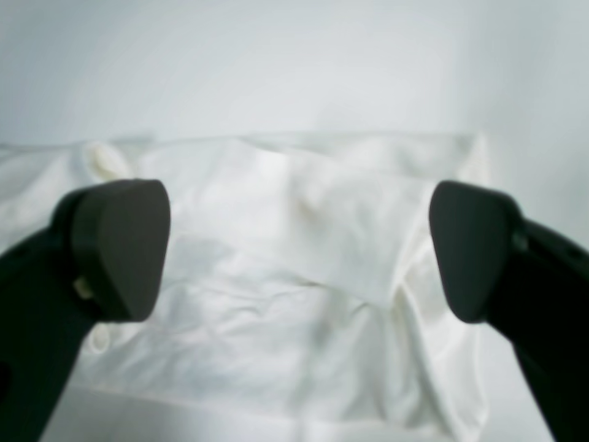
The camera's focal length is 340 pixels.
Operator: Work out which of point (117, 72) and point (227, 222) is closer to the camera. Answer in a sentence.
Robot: Measured from the camera, the closer of point (117, 72) and point (227, 222) is point (227, 222).
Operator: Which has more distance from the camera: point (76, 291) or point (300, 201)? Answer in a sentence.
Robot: Comparing how far point (300, 201) and point (76, 291) are from the camera, the farther is point (300, 201).
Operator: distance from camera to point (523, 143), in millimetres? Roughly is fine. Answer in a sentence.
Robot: Point (523, 143) appears at a camera distance of 255 millimeters.
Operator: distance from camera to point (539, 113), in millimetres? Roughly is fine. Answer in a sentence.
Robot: The camera sees point (539, 113) at a depth of 259 millimeters.
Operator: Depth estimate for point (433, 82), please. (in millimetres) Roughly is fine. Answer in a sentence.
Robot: From the lens, point (433, 82) is about 286 millimeters away.
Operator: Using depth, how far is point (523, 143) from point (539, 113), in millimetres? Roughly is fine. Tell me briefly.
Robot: Straight-line distance, point (523, 143) to point (539, 113): 29 millimeters.
